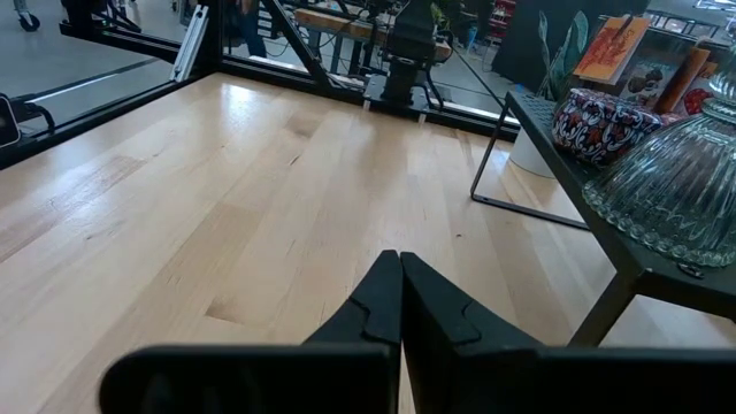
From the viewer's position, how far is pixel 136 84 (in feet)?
1.739

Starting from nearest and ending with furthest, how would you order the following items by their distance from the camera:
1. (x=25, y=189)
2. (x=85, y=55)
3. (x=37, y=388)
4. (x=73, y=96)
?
(x=37, y=388) < (x=25, y=189) < (x=73, y=96) < (x=85, y=55)

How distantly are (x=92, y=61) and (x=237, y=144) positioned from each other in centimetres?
34.1

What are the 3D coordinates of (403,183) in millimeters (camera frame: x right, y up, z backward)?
(43, 31, -467)

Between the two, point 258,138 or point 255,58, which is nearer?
point 258,138

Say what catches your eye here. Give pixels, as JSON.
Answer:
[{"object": "ribbed glass holder", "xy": [679, 185]}]

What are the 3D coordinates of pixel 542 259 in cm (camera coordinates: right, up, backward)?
(18.4, -5.4, -39.5)

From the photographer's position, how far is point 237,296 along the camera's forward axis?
0.266m

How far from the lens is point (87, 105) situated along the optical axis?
43.9 cm

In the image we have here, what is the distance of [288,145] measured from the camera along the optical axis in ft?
1.590

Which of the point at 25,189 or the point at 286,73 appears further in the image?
the point at 286,73

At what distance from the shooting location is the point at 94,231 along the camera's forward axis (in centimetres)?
28.6

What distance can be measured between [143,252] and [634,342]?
41.0 cm

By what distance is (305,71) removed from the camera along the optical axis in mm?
712

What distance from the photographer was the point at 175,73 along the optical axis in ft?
1.947

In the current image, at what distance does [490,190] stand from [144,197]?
1.337 ft

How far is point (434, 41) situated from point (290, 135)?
30.8cm

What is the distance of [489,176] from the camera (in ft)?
1.802
